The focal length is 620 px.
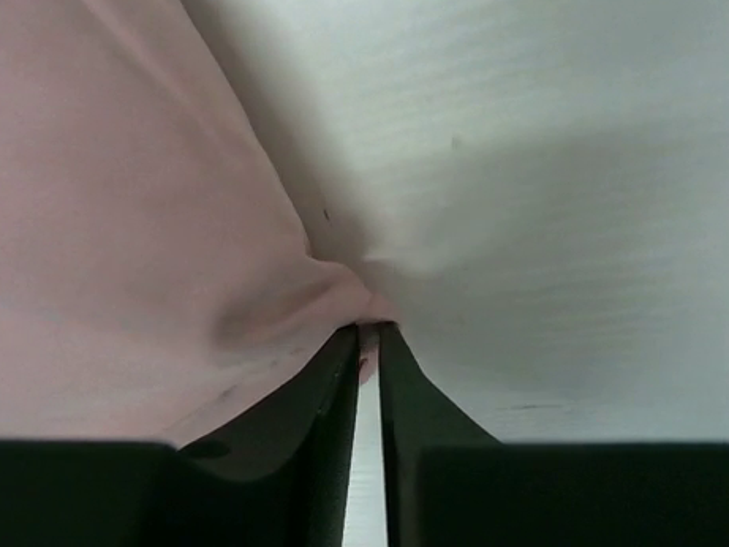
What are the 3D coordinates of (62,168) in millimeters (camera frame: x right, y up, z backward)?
(-74, 26, -155)

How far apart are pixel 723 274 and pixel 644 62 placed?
0.170 feet

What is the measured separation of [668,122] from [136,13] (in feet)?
0.361

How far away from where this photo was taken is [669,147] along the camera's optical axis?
0.394 feet

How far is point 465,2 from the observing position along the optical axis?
0.376 feet

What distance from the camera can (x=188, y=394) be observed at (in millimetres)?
186

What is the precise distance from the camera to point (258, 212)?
15.1cm

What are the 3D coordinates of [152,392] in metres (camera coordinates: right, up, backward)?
(-0.063, -0.036, -0.189)

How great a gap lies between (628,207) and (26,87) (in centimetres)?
13.9

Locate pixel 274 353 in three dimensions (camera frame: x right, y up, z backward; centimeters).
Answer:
(-2.4, -2.2, -16.9)

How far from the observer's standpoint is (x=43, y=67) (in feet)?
0.466

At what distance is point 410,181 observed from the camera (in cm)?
13.9

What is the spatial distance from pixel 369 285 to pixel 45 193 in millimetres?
86

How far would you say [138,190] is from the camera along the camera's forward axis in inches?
6.04

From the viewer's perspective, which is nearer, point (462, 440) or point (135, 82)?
point (462, 440)

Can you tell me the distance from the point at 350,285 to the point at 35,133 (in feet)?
0.278

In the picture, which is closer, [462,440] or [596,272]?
[462,440]

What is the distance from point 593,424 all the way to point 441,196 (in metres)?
0.079

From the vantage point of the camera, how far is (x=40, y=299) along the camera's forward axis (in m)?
0.179

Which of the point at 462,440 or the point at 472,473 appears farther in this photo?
the point at 462,440

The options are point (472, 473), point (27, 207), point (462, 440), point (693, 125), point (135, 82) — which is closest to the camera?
point (472, 473)

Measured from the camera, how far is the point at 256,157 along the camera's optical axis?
0.145 m

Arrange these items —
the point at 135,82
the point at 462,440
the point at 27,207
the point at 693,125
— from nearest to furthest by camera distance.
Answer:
the point at 462,440 → the point at 693,125 → the point at 135,82 → the point at 27,207
